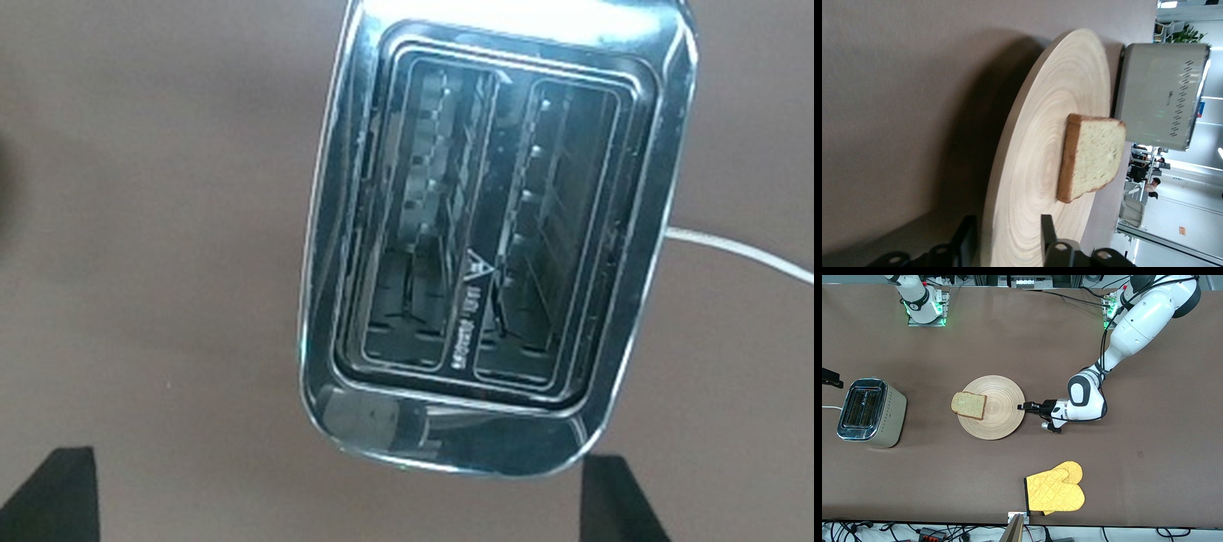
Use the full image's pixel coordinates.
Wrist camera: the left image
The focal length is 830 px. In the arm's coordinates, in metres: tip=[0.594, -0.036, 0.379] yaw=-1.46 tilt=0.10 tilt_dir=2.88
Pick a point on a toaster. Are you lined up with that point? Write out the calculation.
Toaster: pixel (500, 224)
Spot straight below the gripper: (388, 211)
Error right in the image ~ 0.050 m
Error up in the image ~ -0.005 m
Image right, in the arm's axes = (cos(yaw), sin(yaw)) = (cos(-1.46), sin(-1.46)) = (0.111, -0.994)
Image up, in the arm's axes = (-sin(yaw), cos(yaw)) = (0.994, 0.111)
Move = error right * image right + error up * image up = 0.050 * (0.111, -0.994) + (-0.005) * (0.994, 0.111) = (0.001, -0.050) m
Target = tip + move = (0.594, -0.036) + (0.001, -0.050) = (0.595, -0.086) m
Distance to move = sqrt(0.001**2 + (-0.050)**2) = 0.050 m
Lined up (within 0.02 m)? 0.050 >= 0.02, so no
